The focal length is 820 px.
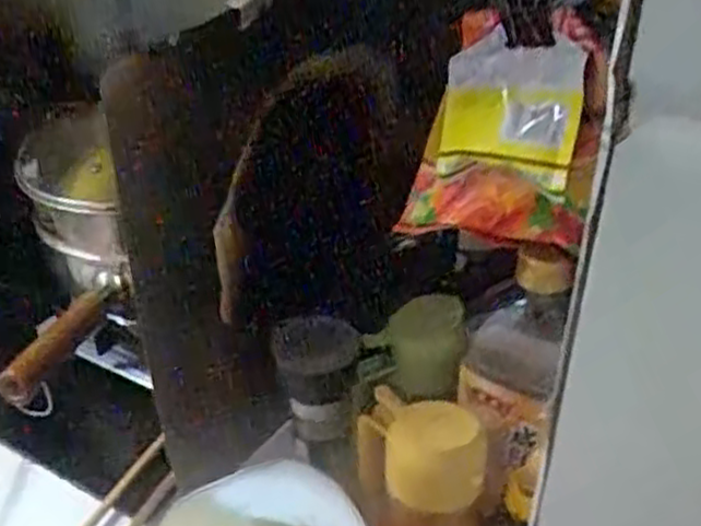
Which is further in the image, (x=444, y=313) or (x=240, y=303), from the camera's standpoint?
(x=240, y=303)

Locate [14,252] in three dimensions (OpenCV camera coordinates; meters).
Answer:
(-0.328, -0.011, 0.776)

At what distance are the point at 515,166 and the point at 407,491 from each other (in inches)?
8.36

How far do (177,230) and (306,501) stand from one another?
26.2 centimetres

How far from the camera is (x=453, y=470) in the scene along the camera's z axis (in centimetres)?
51.1

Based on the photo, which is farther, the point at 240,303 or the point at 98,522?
the point at 240,303

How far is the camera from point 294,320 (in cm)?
82.1

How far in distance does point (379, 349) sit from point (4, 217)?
0.384 meters

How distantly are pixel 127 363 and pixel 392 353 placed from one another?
339mm

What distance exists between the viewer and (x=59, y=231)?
72.2cm

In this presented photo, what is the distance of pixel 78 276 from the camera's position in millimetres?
753

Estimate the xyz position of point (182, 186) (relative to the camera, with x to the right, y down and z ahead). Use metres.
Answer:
(-0.131, -0.060, 0.635)

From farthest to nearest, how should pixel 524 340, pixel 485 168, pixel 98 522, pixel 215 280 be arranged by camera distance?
pixel 215 280 → pixel 98 522 → pixel 524 340 → pixel 485 168

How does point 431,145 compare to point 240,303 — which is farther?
point 240,303

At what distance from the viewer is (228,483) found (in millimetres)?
578

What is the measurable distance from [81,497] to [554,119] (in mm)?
497

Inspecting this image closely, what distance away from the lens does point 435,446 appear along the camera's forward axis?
1.676 feet

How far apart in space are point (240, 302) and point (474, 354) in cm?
29.2

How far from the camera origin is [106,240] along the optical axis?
70.9 centimetres

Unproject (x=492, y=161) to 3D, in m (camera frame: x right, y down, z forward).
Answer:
(0.080, -0.057, 0.476)

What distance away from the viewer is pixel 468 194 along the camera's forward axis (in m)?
0.493

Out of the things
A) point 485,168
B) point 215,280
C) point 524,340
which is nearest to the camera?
point 485,168

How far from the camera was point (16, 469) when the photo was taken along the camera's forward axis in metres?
0.715
